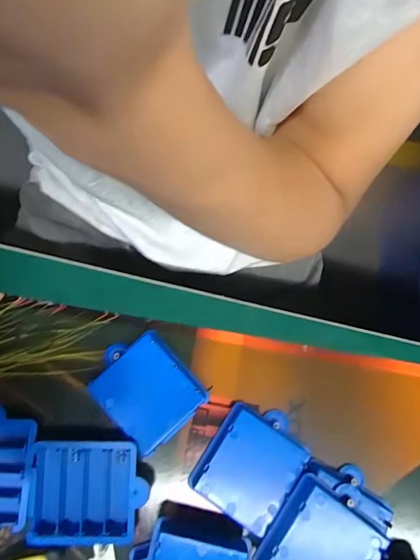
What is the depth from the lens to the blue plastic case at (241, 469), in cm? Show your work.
Opposite edges: (277, 427), (223, 513)
True span parallel to the image plane ≈ 7.3 cm
Apparent span = sqrt((277 - 223)^2 + (513 - 427)^2) = 102 px
Focal length ≈ 390 px
Distance from the camera = focal length * true span / apparent span = 390 * 7.3 / 102 = 27.9 cm
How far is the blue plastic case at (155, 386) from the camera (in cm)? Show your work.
Opposite edges: (115, 360), (179, 429)
True span parallel to the image plane ≈ 7.0 cm
Apparent span = sqrt((179 - 115)^2 + (429 - 360)^2) = 94 px
Distance from the camera = focal length * true span / apparent span = 390 * 7.0 / 94 = 29.0 cm
